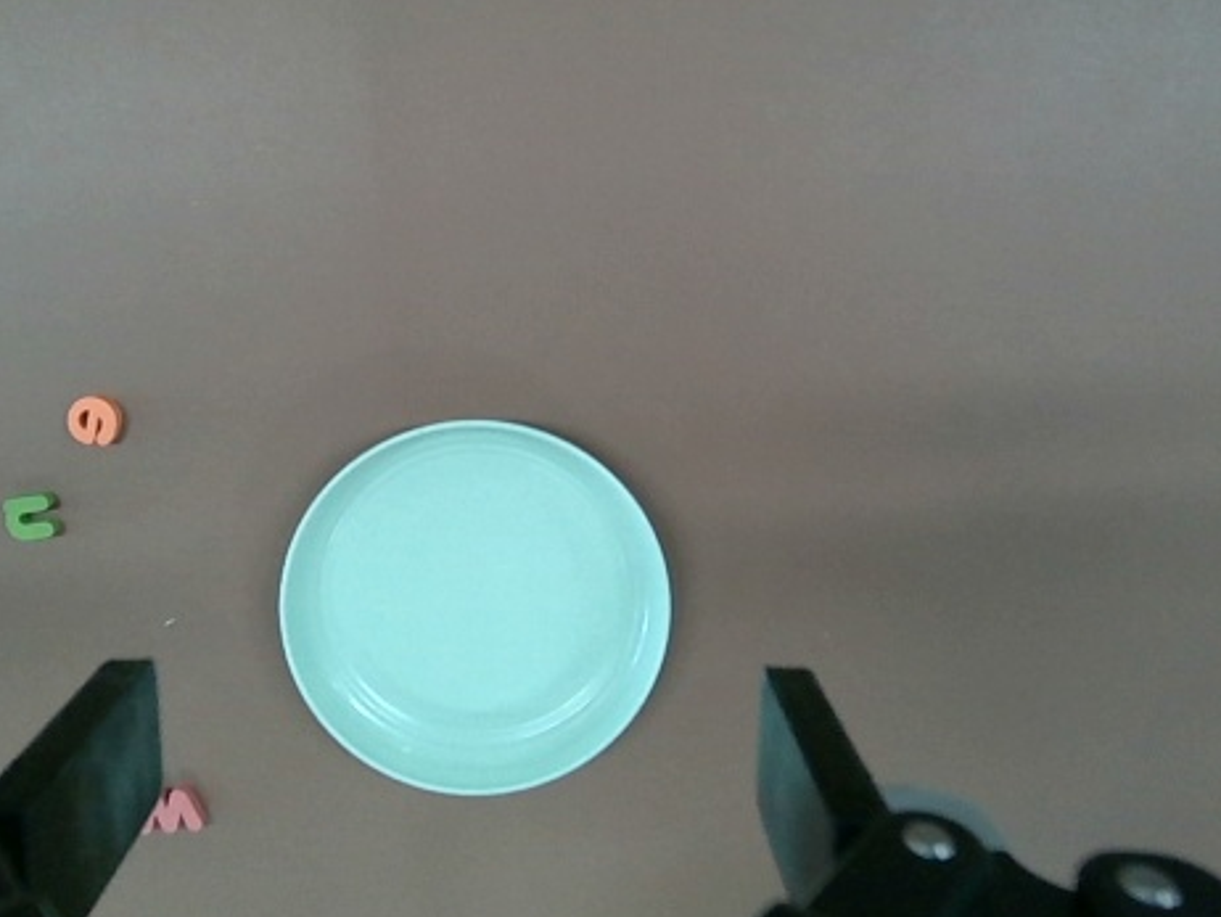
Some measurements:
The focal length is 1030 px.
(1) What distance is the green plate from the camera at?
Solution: Approx. 21.1 inches.
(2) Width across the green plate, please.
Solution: Approx. 7.8 inches.
